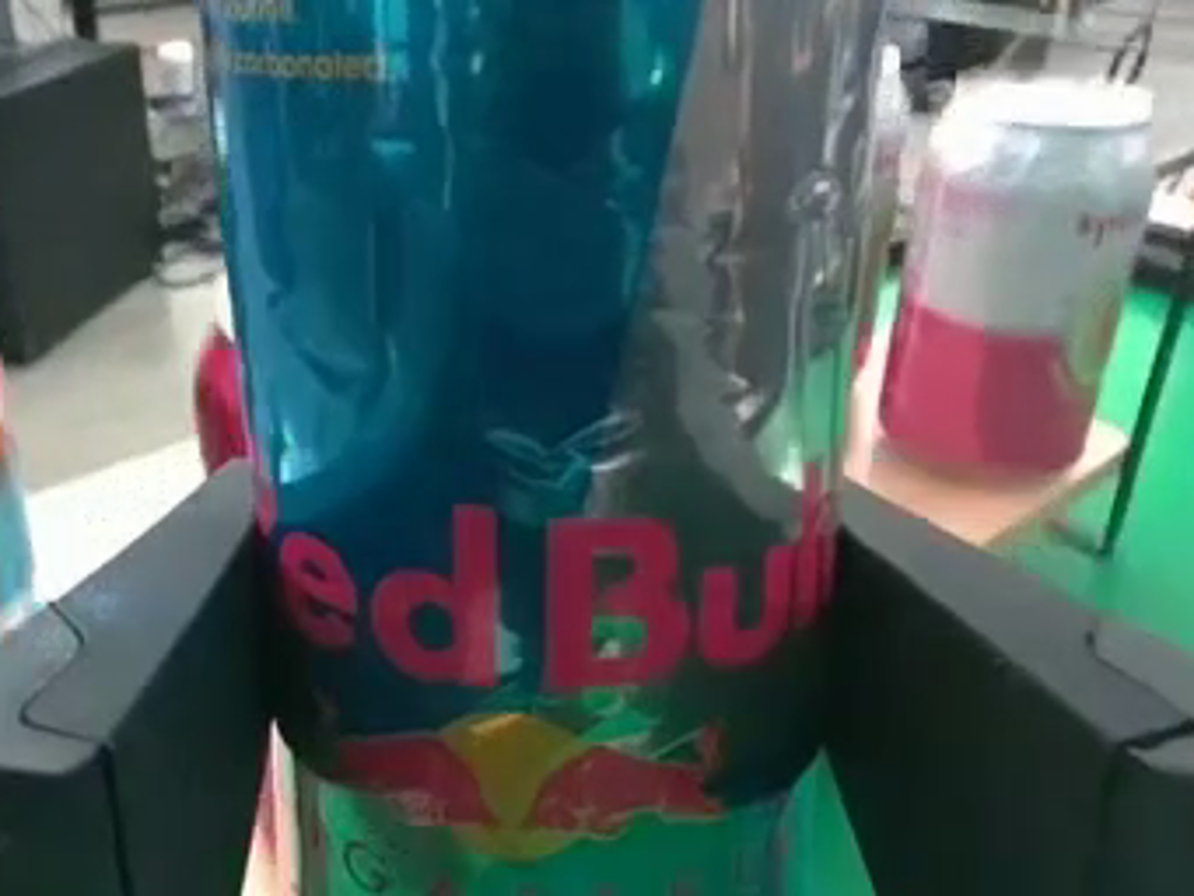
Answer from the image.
Suppose a pointer is wrongly resting on the blue-and-silver Red Bull can seen at <530, 204> instead of the pink-and-white can seen at <1010, 274>. To fix it, should it slide left or right in the picture?
right
If the two objects switched spots, which would shift right in the camera's view, the pink-and-white can seen at <1010, 274> or the blue-and-silver Red Bull can seen at <530, 204>?
the blue-and-silver Red Bull can
In the OpenGL convention, where the camera looks down the negative z axis, which object has the more negative z value, the blue-and-silver Red Bull can seen at <530, 204> or the pink-and-white can seen at <1010, 274>?
the pink-and-white can
